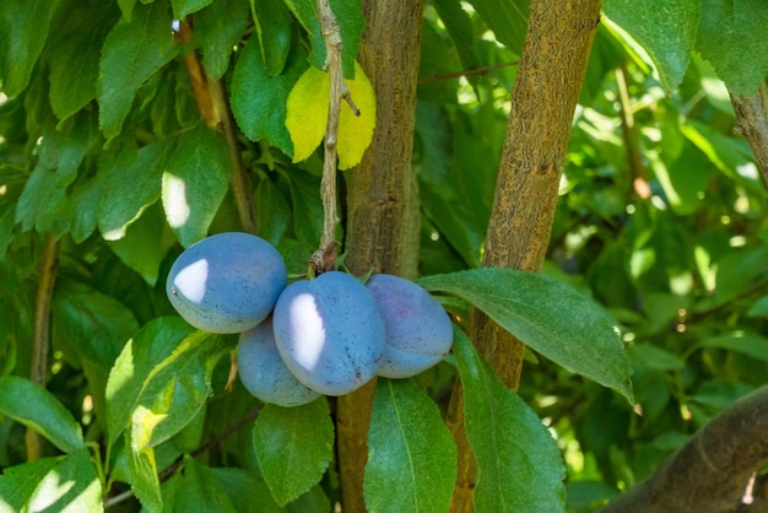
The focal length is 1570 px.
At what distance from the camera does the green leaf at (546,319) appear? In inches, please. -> 25.7
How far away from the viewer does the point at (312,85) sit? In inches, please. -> 25.8
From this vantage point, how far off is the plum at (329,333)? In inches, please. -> 23.5
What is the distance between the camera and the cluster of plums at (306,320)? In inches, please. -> 23.5
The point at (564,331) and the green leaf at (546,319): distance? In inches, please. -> 0.4
